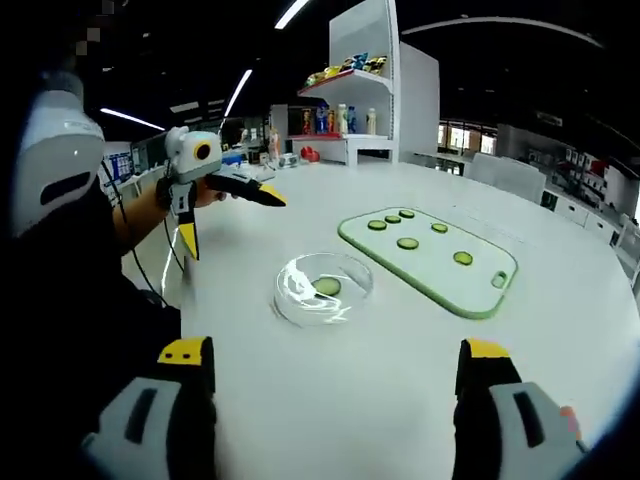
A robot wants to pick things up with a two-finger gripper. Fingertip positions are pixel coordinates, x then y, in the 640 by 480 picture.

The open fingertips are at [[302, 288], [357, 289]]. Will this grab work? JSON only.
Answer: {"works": false, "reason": "slips"}

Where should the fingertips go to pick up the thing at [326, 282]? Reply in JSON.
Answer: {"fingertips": [[322, 308], [333, 272]]}

